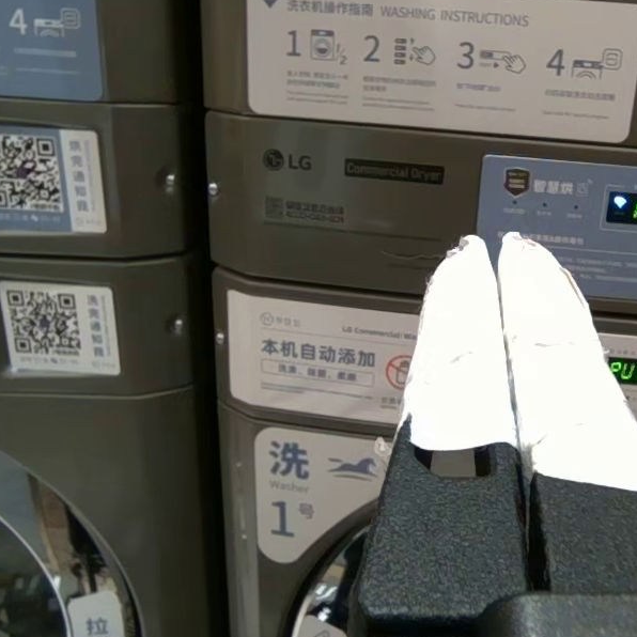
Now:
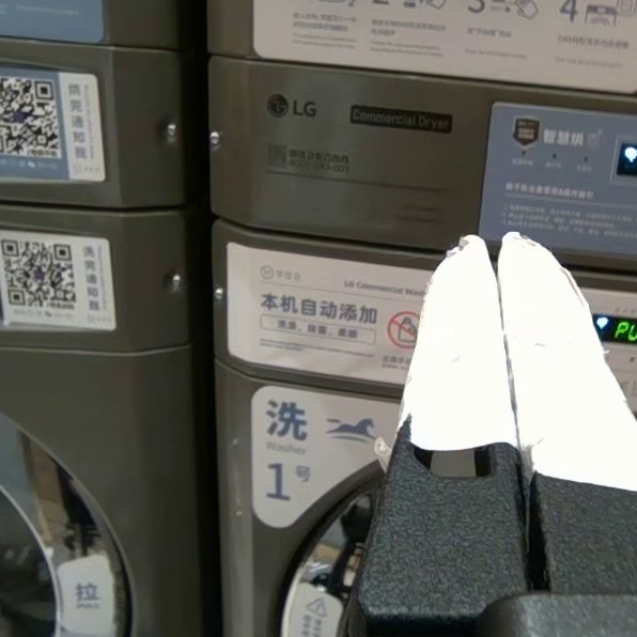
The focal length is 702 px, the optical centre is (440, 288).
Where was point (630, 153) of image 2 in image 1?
[618, 200]
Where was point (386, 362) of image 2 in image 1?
[384, 404]
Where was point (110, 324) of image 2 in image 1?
[114, 369]
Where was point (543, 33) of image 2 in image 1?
[531, 87]
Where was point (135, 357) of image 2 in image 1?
[138, 400]
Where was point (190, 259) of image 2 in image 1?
[192, 305]
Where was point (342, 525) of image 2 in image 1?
[344, 554]
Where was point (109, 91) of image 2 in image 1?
[109, 146]
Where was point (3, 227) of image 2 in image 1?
[8, 278]
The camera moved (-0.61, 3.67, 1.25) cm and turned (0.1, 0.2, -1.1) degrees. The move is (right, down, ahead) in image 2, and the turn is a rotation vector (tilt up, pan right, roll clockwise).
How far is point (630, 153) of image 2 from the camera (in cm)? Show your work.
Same point in image 1: (618, 200)
Lens distortion: small
Without the rotation = (618, 200) rotated by (-0.1, -0.2, 1.1) degrees = (617, 205)
Disparity in y = 205 - 153 = 52 px
Pixels from centre = 205 - 288 = -83 px
Depth = (focal length * move down - pixels from centre * move ahead) / disparity = (702 * 3.67 - (-83) * 1.25) / 52 = (2576.34 - (-103.75)) / 52 = 2680.09 / 52 = 51.5 cm
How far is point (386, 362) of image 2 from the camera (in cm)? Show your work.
Same point in image 1: (384, 404)
Lens distortion: small
Without the rotation = (384, 404) rotated by (-0.1, -0.2, 1.1) degrees = (379, 404)
Disparity in y = 404 - 362 = 42 px
Pixels from centre = 404 - 288 = 116 px
Depth = (focal length * move down - pixels from centre * move ahead) / disparity = (702 * 3.67 - 116 * 1.25) / 42 = (2576.34 - 145) / 42 = 2431.34 / 42 = 57.9 cm
